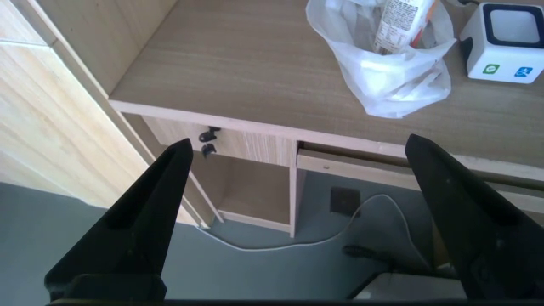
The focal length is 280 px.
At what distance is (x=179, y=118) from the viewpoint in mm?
425

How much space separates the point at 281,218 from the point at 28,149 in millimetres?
671

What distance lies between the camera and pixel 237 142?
0.477 m

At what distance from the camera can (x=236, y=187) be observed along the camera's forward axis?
938 millimetres

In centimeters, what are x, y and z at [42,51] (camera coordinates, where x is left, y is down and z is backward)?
(29.2, -13.7, -35.1)

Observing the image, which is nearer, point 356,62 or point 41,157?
point 356,62

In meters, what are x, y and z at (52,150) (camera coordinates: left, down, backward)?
(0.485, -0.019, -0.609)

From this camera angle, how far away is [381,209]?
3.239ft

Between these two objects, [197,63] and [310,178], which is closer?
[197,63]

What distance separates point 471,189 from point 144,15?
553 millimetres

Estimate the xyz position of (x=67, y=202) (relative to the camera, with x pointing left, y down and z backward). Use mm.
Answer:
(785, 169, -1060)

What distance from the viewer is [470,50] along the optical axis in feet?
1.377

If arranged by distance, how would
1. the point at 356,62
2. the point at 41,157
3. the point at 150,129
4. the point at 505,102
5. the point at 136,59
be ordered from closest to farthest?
1. the point at 356,62
2. the point at 505,102
3. the point at 136,59
4. the point at 150,129
5. the point at 41,157

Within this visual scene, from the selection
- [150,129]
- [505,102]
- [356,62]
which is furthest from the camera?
[150,129]

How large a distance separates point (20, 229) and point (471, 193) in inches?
54.06

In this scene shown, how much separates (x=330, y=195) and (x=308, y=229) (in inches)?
6.16

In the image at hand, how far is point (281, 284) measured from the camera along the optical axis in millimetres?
883

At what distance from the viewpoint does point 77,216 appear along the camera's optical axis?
1030mm

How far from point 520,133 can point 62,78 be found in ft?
2.085

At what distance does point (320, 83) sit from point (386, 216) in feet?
2.325

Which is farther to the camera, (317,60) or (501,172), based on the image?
(317,60)

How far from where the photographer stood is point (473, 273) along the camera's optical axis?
0.281ft

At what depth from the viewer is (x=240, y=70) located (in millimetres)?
451
